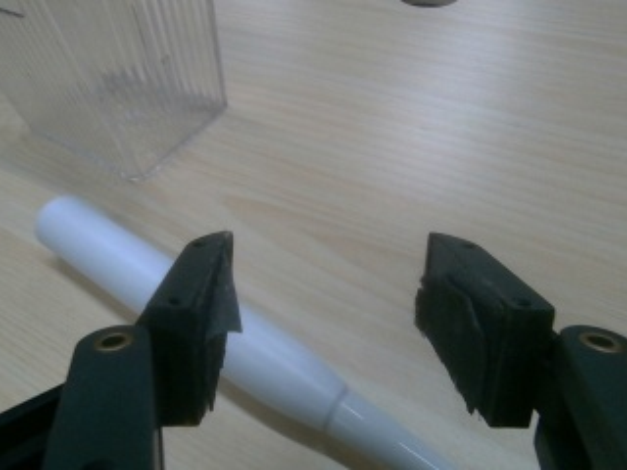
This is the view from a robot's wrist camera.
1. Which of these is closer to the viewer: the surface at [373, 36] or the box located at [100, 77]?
The box located at [100, 77]
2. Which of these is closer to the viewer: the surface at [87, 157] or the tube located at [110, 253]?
The tube located at [110, 253]
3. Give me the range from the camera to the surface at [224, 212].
20.5cm
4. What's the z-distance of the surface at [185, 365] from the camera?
6.7cm
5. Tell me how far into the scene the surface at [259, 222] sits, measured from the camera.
20.1cm
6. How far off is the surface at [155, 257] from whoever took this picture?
16.6cm
